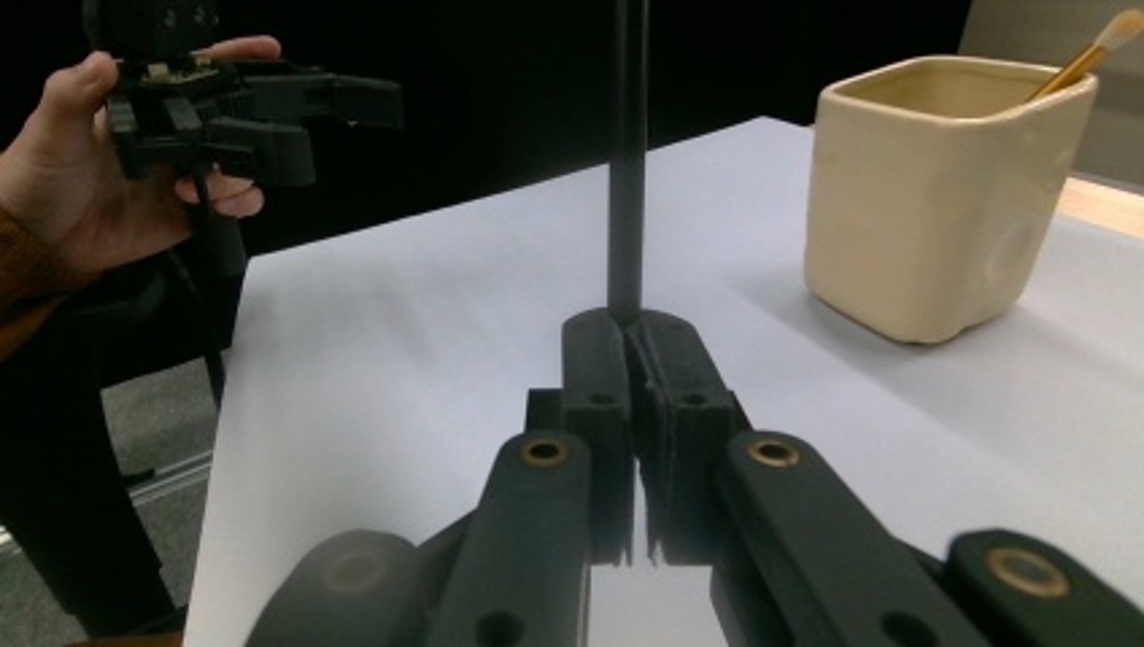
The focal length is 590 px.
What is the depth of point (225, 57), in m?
0.310
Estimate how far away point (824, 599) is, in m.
0.041
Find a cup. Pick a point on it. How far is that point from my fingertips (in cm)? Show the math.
Where the fingertips would meet: at (617, 356), depth ≈ 11.2 cm
Cup: at (942, 155), depth ≈ 22.0 cm
Forward = object depth − fingertip depth = 22.0 − 11.2 = 10.8 cm
Right of the fingertips ≈ 13.2 cm
Down from the fingertips ≈ -7.0 cm
Distance = √(forward² + right² + down²) = √(10.8² + 13.2² + (-7.0)²) = 18.4 cm
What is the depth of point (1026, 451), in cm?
22.2
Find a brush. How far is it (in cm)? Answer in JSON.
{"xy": [1083, 63], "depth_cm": 22.8}
